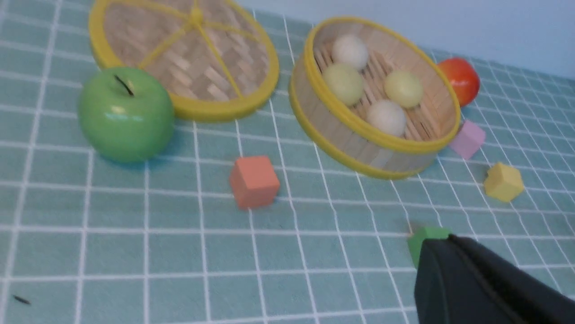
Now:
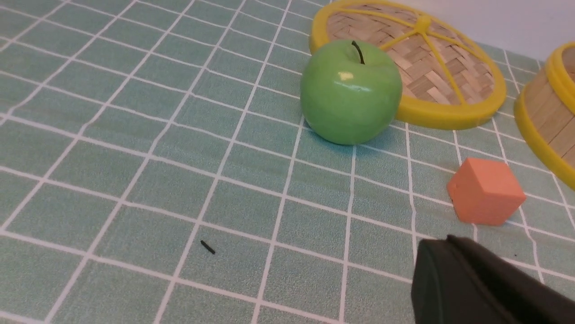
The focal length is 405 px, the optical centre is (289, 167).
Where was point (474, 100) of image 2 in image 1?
[249, 89]
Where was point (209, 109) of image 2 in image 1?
out of view
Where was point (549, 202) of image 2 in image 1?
[309, 168]
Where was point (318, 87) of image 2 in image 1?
[96, 127]
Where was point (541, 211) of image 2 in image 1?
[303, 178]
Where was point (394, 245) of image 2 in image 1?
[186, 246]
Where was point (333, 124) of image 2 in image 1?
[118, 154]
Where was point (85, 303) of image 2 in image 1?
out of view
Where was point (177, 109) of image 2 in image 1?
out of view
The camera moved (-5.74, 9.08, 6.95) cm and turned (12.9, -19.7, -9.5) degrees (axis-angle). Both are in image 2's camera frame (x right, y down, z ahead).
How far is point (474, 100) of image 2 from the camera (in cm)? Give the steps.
Match in image 1: (249, 89)
Lens distortion: small
Without the rotation = (249, 89) rotated by (-12.9, 19.7, 9.5) degrees = (396, 187)
Shift in y = 187 − 100 = 87 px
Pixels from centre = 187 − 167 = 20 px
Depth = (focal length × move down − pixels from centre × move ahead) ÷ shift = (405 × 9.08 − 20 × 6.95) ÷ 87 = (3677.4 − 139) ÷ 87 = 3538.4 ÷ 87 = 40.7 cm
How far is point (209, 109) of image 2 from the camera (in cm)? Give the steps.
Match in image 1: out of view, so can't triangulate
Depth ≈ 33.1 cm
